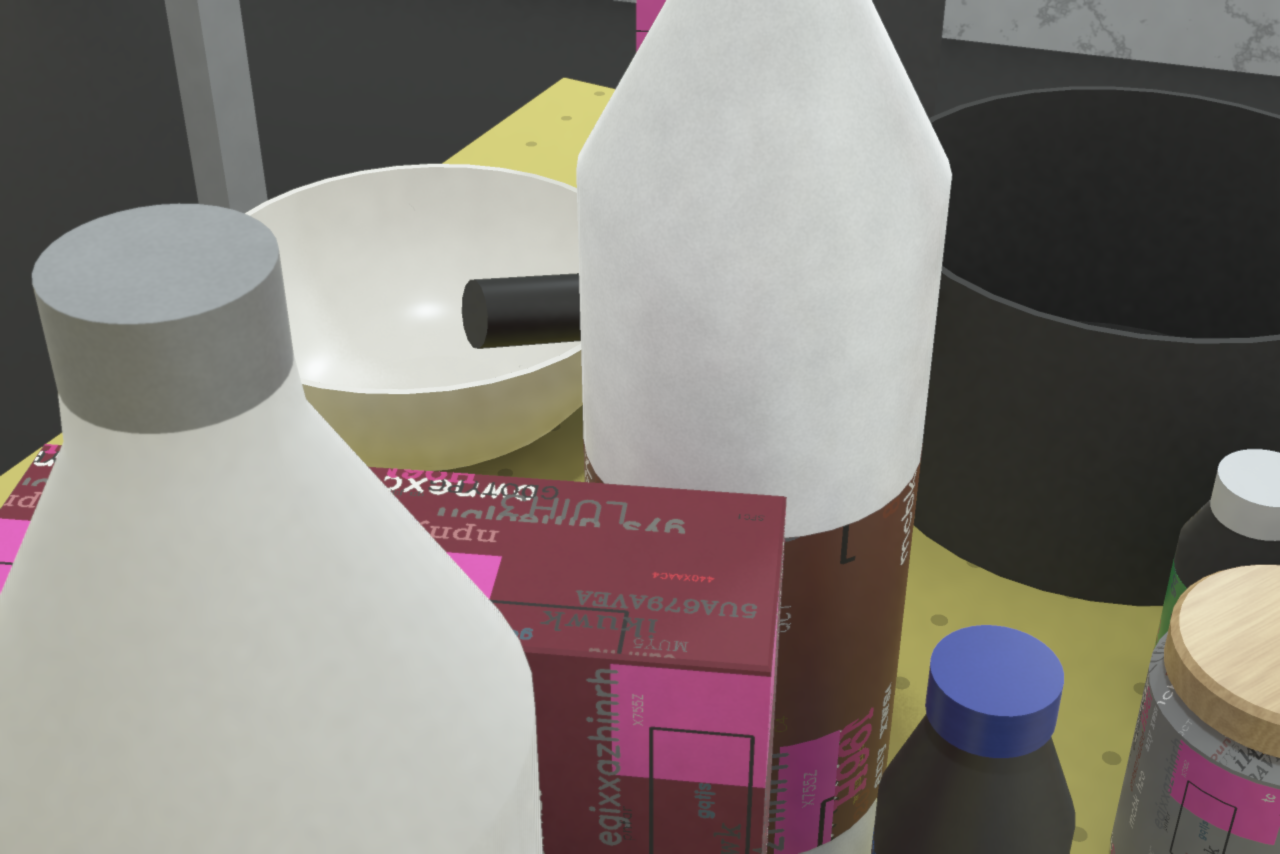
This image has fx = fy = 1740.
The z-distance from the camera to the pot located at (x=1052, y=399) is 0.59 m.
In terms of distance to the camera, between the bowl located at (x=403, y=308) and the surface at (x=306, y=394) the larger belongs to the bowl located at (x=403, y=308).
The surface at (x=323, y=431) appears at a camera distance of 0.24 m.
A string stretched from the bowl located at (x=403, y=308) to the pot located at (x=1052, y=399) would measure 0.31 m.
Measured from the camera, the surface at (x=603, y=498) is 0.37 m away.
The surface at (x=786, y=97) lies at roughly 0.37 m from the camera.
Depth-wise, of the surface at (x=1022, y=119) and the surface at (x=198, y=609), the nearer is the surface at (x=198, y=609).
The surface at (x=198, y=609) and the surface at (x=306, y=394) sit about 0.42 m from each other.
